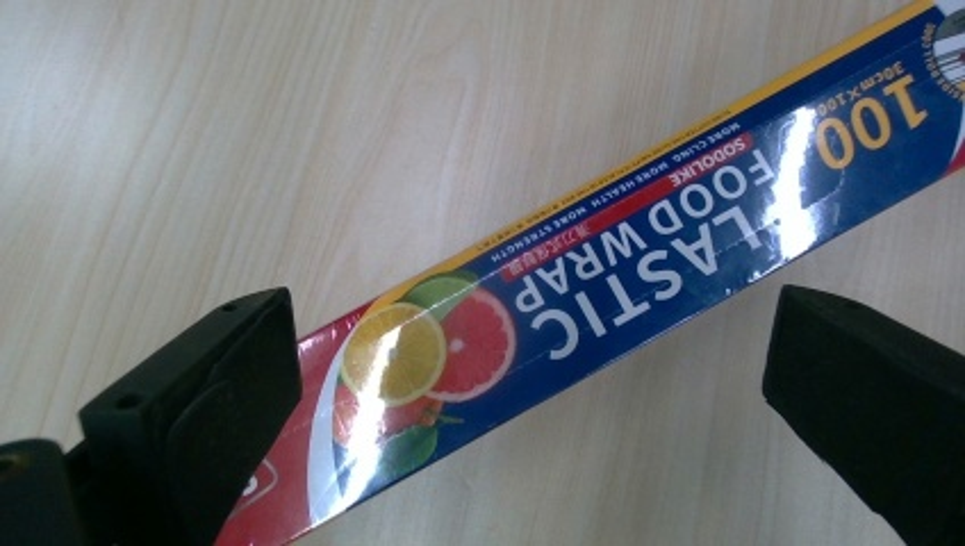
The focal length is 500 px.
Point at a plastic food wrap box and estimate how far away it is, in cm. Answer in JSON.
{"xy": [624, 258], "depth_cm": 14.4}
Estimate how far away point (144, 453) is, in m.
0.055
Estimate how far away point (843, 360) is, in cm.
7.2
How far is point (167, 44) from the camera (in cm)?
23.3
